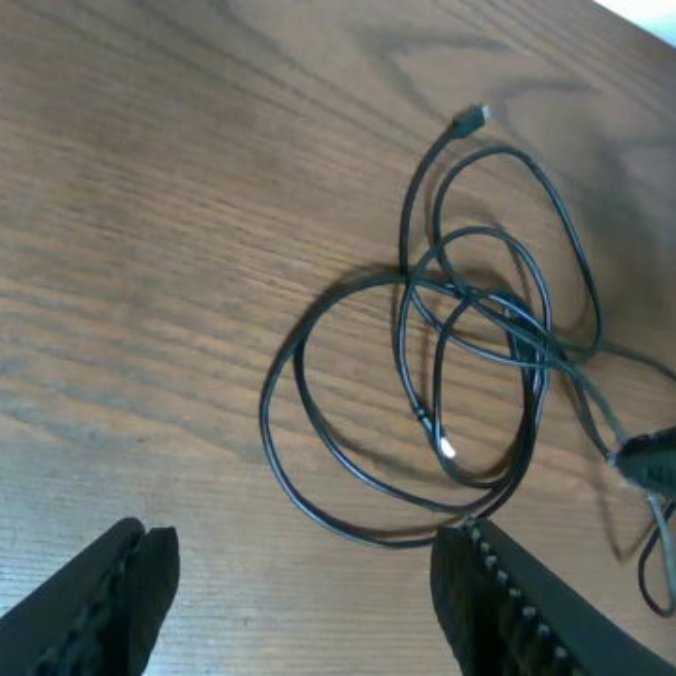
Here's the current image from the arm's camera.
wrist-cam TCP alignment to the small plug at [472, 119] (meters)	right by 0.105, then up by 0.027
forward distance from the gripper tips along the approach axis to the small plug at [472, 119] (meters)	0.337
